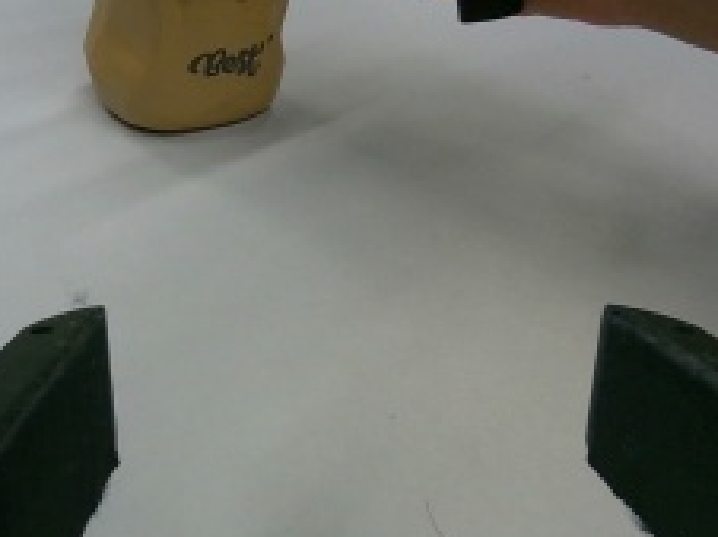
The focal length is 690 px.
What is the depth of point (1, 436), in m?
0.066
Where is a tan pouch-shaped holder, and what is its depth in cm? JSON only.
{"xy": [182, 52], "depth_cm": 26.3}
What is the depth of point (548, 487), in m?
0.190
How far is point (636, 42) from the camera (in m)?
0.468
